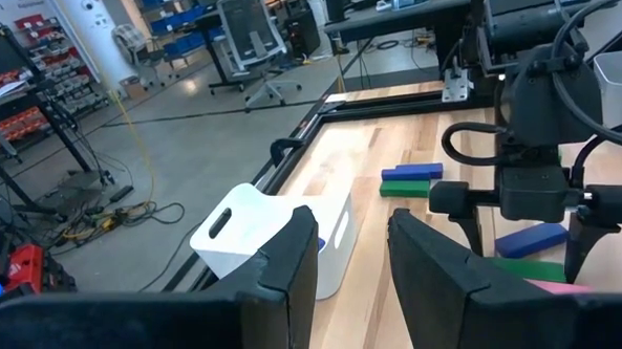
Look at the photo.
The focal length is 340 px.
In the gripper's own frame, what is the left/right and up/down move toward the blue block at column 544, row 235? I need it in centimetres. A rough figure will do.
24 right and 15 down

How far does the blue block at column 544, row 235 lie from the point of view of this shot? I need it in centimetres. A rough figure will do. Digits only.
38

